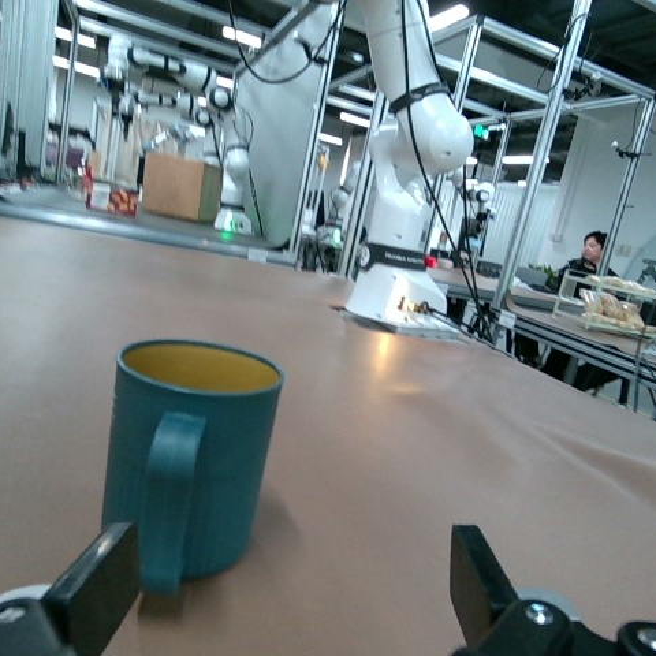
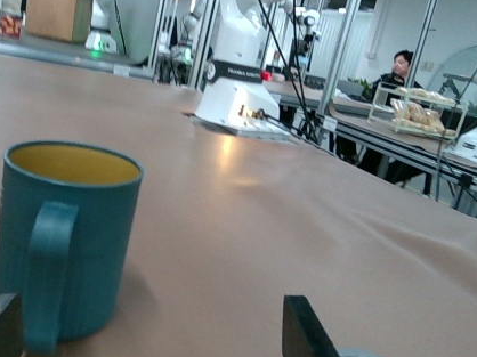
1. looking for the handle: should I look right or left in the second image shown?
left
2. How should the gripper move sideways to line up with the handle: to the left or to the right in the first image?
left
